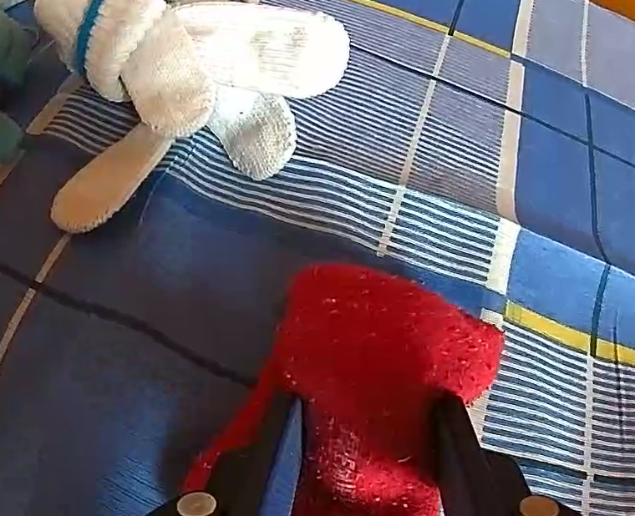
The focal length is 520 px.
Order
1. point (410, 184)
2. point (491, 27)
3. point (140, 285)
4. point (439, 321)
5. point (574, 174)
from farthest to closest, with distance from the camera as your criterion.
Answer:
point (491, 27) > point (574, 174) > point (410, 184) > point (140, 285) > point (439, 321)

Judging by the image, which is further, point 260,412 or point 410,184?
point 410,184

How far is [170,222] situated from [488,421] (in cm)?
10.9

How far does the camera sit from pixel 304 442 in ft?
0.35

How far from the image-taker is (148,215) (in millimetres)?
151

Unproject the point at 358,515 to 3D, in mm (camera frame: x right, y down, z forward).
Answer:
(8, 54, 97)

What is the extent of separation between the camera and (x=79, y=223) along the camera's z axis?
0.457ft

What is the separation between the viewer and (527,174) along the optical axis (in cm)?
18.9

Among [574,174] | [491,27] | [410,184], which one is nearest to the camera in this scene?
[410,184]

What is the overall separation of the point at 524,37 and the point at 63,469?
282mm

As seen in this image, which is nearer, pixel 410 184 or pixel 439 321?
pixel 439 321

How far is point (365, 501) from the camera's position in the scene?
9.8cm

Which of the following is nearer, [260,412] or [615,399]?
[260,412]

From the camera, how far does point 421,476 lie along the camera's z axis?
99mm

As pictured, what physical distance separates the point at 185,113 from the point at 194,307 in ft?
0.18

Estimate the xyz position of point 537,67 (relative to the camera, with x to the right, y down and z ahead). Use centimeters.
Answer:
(11.1, -10.0, 23.5)

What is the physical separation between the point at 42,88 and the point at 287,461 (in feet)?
0.56

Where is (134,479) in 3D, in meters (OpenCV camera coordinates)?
(-0.045, 0.052, 0.110)

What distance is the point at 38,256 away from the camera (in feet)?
0.45

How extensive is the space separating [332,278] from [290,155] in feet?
0.20

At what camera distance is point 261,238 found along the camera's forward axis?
0.15 meters

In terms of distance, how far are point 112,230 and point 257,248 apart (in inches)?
1.77

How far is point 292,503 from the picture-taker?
0.10 metres
